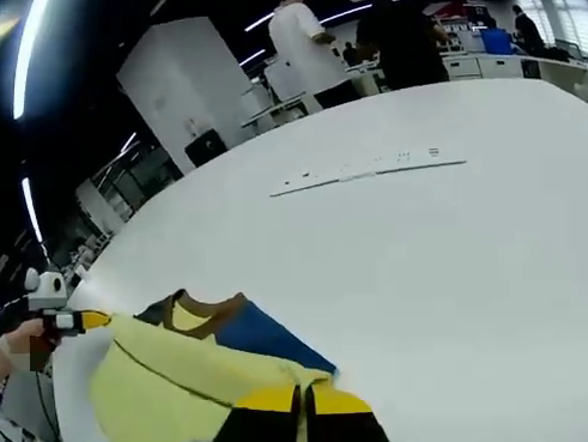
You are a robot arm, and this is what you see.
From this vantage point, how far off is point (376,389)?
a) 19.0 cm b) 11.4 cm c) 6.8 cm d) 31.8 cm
b
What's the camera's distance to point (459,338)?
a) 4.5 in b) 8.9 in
a
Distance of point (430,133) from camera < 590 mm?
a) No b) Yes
b
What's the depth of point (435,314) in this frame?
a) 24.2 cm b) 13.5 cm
b
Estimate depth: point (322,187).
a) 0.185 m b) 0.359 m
b
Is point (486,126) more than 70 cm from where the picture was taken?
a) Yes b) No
b
